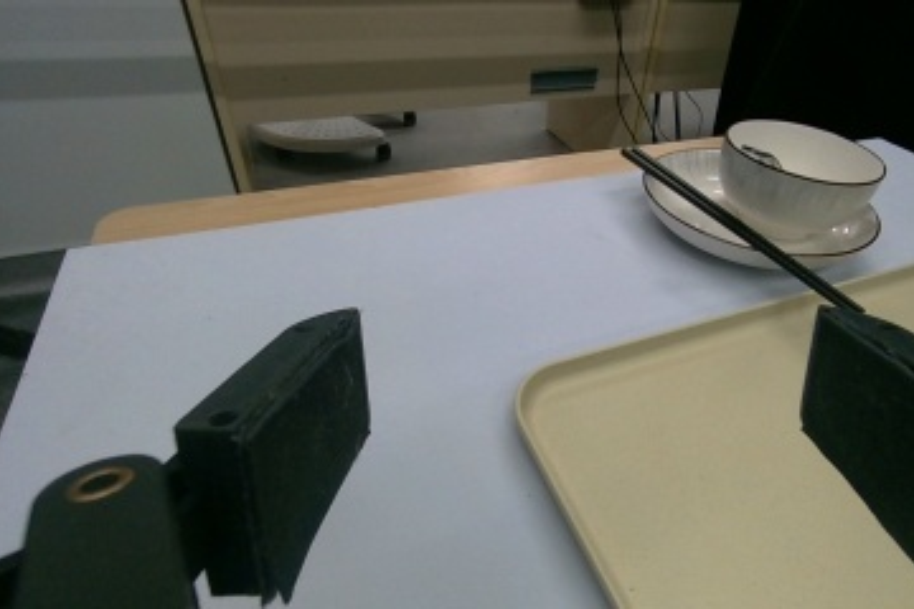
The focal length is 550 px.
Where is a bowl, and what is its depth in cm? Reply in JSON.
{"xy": [790, 153], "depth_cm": 44.6}
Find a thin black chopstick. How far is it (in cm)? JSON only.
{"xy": [735, 224], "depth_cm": 37.4}
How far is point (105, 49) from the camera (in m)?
1.074
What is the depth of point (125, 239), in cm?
41.3
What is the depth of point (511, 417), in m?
0.276
